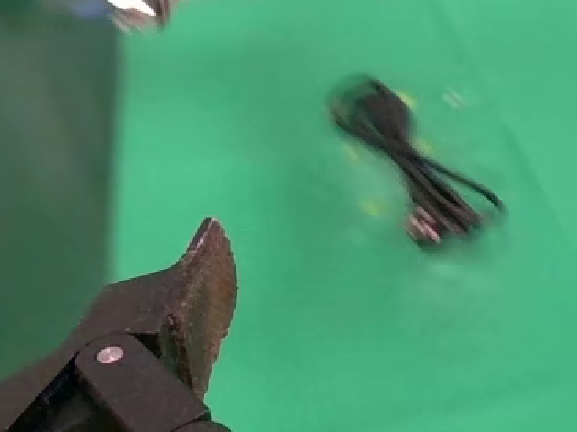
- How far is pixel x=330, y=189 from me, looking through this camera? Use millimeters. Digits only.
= 534
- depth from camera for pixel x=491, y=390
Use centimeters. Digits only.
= 41.8
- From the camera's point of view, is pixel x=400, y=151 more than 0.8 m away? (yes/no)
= no
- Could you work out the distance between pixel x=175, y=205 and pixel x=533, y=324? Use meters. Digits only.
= 0.272
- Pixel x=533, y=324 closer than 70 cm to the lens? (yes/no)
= yes
